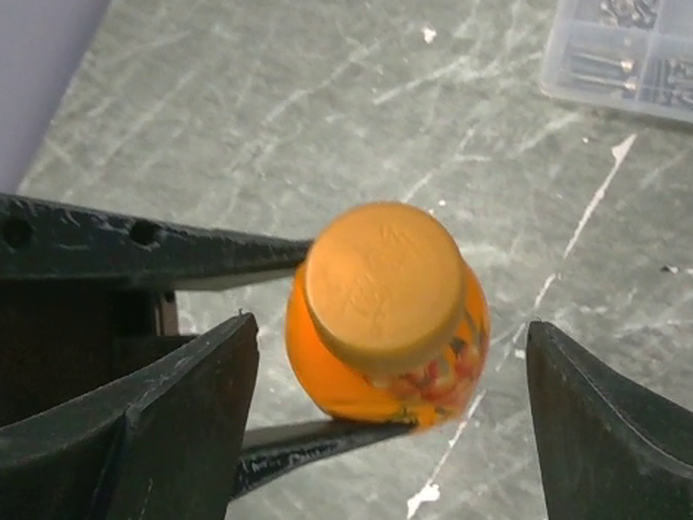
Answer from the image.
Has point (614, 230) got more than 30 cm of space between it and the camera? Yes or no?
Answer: yes
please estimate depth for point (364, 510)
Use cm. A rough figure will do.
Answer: 50 cm
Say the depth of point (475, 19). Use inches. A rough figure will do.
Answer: 19 in
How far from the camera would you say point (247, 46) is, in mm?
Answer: 576 mm
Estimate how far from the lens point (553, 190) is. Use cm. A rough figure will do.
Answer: 45 cm
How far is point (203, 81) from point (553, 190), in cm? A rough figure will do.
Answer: 33 cm
